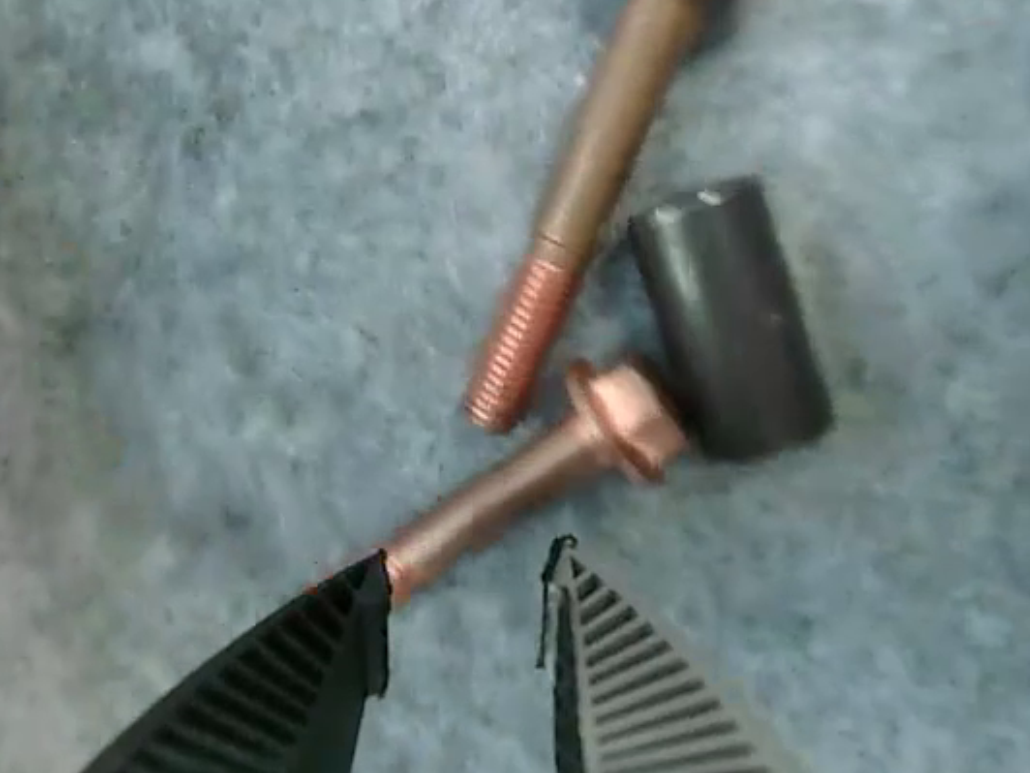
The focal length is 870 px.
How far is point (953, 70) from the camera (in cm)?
11.0
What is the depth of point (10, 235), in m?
0.141
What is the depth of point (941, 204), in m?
0.115
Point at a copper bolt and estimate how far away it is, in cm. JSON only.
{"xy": [548, 469], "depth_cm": 12.7}
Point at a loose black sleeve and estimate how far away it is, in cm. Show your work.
Pixel: (730, 322)
Opposite edges: (685, 192), (768, 454)
Apparent size = √((768 − 685)² + (454 − 192)²) = 275 px
Physical size ≈ 3.5 cm
Depth = focal length × physical size / apparent size = 870 × 3.5 / 275 = 11.1 cm
